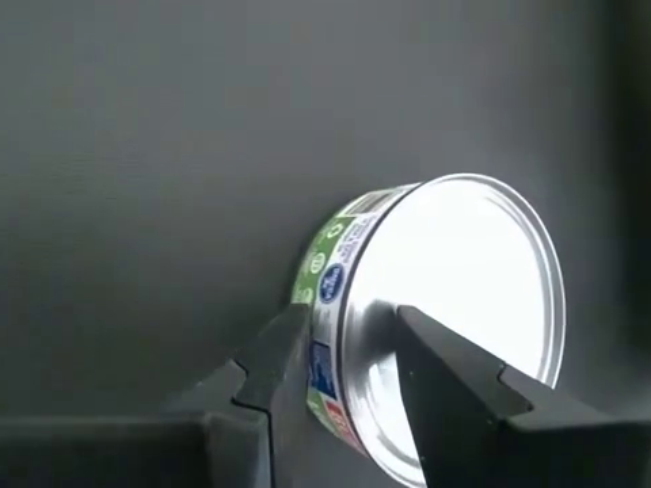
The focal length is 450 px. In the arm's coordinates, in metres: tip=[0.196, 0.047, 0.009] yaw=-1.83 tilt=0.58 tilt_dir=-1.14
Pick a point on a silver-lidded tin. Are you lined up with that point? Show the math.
Silver-lidded tin: at (437, 246)
Going straight down, the gripper lands at: (362, 321)
Error right in the image ≈ 0.022 m
Error up in the image ≈ 0.018 m
Image right, in the arm's axes = (cos(yaw), sin(yaw)) = (cos(-1.83), sin(-1.83)) = (-0.256, -0.967)
Image up, in the arm's axes = (-sin(yaw), cos(yaw)) = (0.967, -0.256)
Move = error right · image right + error up · image up = 0.022 · (-0.256, -0.967) + 0.018 · (0.967, -0.256) = (0.012, -0.026) m
Goal = tip + move = (0.196, 0.047) + (0.012, -0.026) = (0.208, 0.021) m
Length of the move = √(0.012² + (-0.026)²) = 0.029 m
Lined up (within 0.02 m)? 0.029 ≥ 0.02, so no
